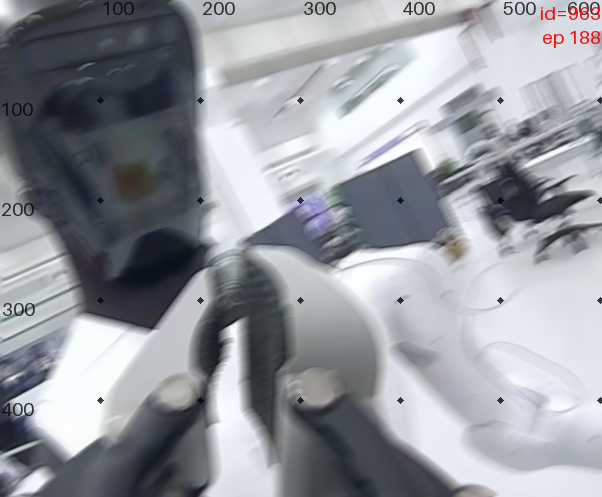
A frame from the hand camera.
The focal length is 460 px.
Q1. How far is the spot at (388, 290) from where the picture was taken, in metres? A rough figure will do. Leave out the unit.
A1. 0.47

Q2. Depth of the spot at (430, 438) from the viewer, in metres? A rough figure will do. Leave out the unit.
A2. 2.52

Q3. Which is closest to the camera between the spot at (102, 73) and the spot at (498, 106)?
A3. spot at (102, 73)

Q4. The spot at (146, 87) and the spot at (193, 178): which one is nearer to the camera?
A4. spot at (146, 87)

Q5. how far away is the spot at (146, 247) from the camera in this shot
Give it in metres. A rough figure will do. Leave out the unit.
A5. 0.38

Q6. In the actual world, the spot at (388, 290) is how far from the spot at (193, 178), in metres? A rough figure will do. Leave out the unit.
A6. 0.23

